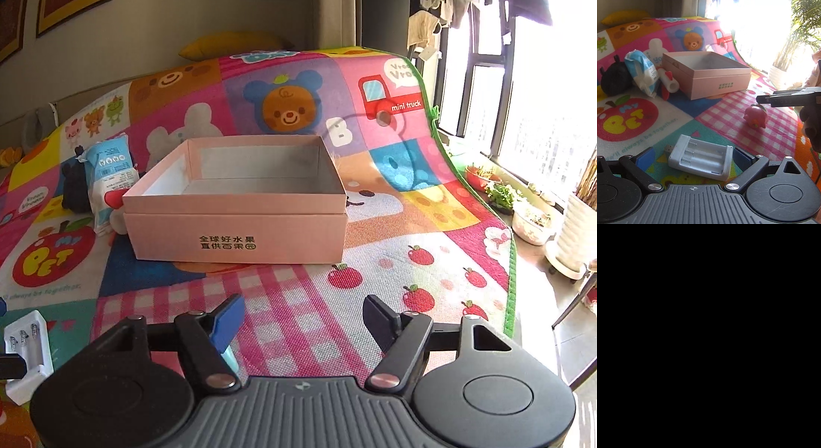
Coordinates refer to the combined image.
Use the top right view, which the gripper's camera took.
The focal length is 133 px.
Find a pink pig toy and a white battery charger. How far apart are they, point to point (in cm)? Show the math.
Pink pig toy: pixel (756, 118), depth ≈ 21.9 cm
White battery charger: pixel (701, 160), depth ≈ 16.5 cm
Gap across the image ≈ 11.6 cm
Depth gap = 21.9 - 16.5 = 5.4 cm
Distance = sqrt(gap across the image^2 + depth gap^2) = sqrt(11.6^2 + 5.4^2) = 12.8 cm
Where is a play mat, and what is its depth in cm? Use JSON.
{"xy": [675, 121], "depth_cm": 23.1}
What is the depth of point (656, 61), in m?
0.419
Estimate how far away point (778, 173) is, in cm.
6.1
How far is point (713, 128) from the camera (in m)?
0.226
